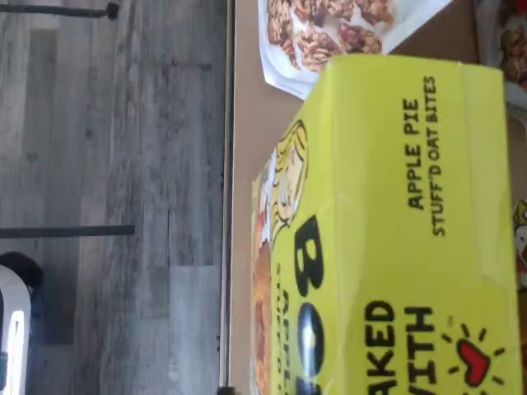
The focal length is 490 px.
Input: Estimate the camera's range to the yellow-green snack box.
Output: Close to 0.118 m.
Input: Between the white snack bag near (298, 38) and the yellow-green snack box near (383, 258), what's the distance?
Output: Close to 0.150 m.
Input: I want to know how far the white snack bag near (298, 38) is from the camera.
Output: Looks like 0.236 m.
